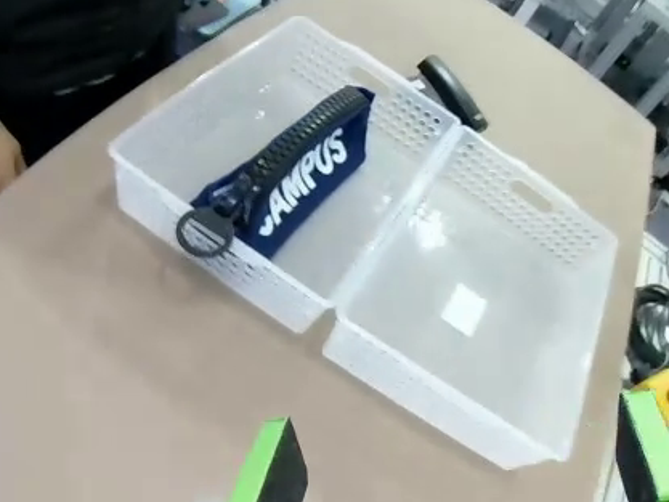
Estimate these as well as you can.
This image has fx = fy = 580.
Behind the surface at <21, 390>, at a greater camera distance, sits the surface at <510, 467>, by 8.3 cm.
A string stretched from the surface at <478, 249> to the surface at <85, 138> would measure 40.9 cm.
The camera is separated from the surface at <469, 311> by 54.8 cm.
